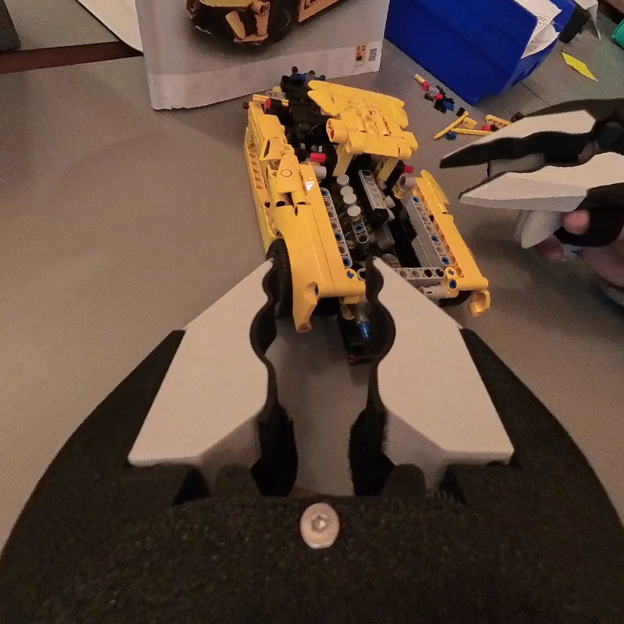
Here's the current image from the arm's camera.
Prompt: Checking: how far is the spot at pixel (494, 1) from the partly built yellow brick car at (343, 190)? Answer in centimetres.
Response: 33.3cm

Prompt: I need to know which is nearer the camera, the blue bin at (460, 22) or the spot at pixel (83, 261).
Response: the spot at pixel (83, 261)

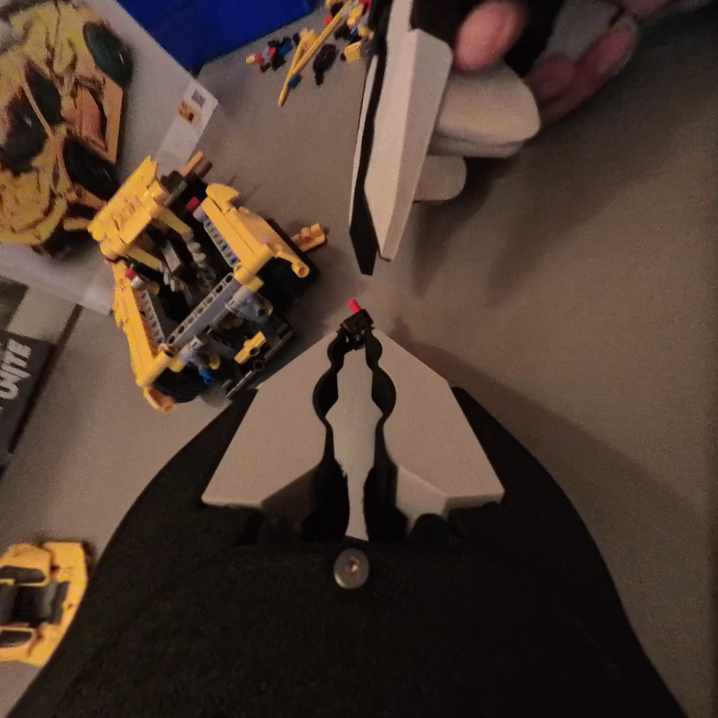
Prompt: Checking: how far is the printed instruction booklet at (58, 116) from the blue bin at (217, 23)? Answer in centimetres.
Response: 22.1cm

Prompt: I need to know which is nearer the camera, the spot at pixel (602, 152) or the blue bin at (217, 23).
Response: the spot at pixel (602, 152)

